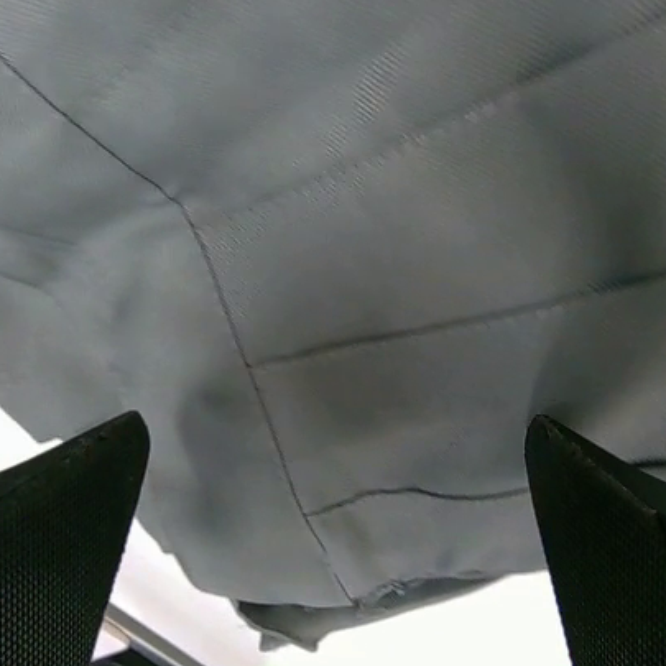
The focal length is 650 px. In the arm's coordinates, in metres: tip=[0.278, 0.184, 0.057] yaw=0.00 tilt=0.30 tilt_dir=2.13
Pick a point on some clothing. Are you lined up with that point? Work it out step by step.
Clothing: at (342, 216)
Where the gripper would land: (344, 393)
Offset right in the image ~ -0.002 m
Offset up in the image ~ 0.043 m
Image right, in the arm's axes = (cos(yaw), sin(yaw)) = (cos(0.00), sin(0.00)) = (1.000, 0.000)
Image up, in the arm's axes = (-sin(yaw), cos(yaw)) = (0.000, 1.000)
Move = offset right * image right + offset up * image up = -0.002 * (1.000, 0.000) + 0.043 * (0.000, 1.000) = (-0.002, 0.043) m
New position = tip + move = (0.278, 0.184) + (-0.002, 0.043) = (0.276, 0.227) m
Length of the move = sqrt((-0.002)**2 + 0.043**2) = 0.043 m
Lined up (within 0.02 m)? 0.043 >= 0.02, so no
